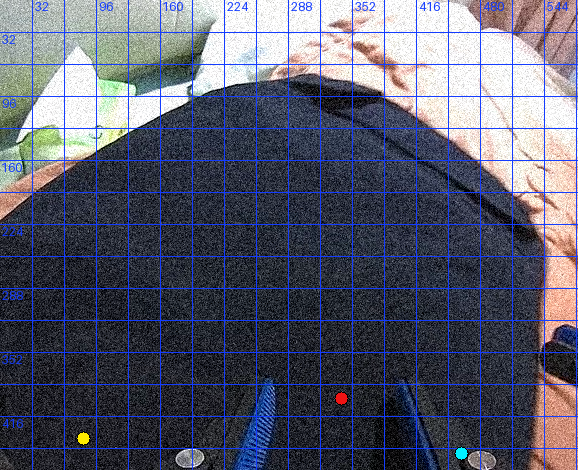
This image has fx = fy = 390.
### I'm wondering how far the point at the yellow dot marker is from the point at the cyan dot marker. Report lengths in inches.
around 4.4 inches

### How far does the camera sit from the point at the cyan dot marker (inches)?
around 2.7 inches

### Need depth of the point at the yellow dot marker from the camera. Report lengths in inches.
around 3.9 inches

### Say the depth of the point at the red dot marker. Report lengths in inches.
around 4.9 inches

